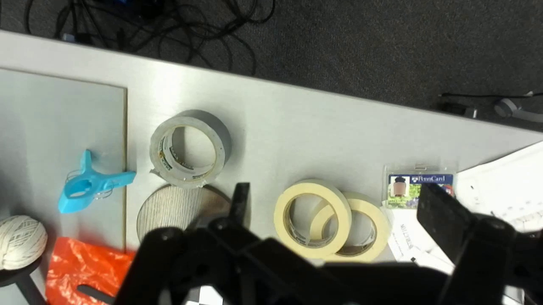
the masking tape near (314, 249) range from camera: 0.456 metres.
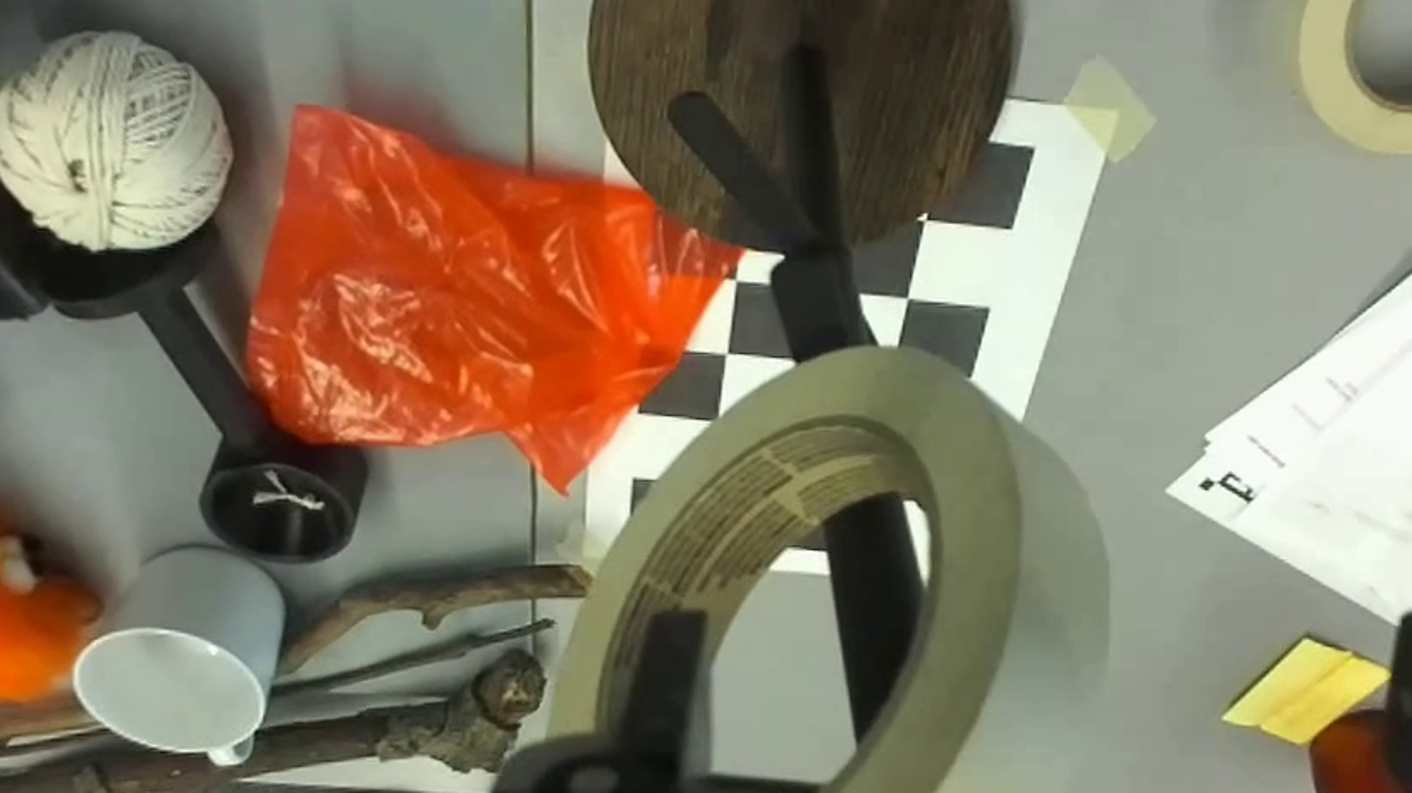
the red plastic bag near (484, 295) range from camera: 0.555 metres.
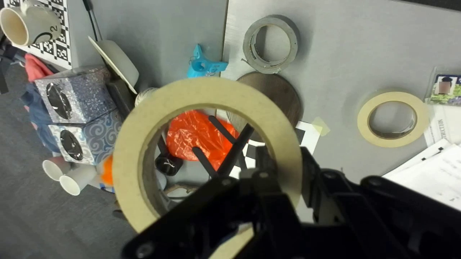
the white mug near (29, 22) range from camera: 0.660 metres.
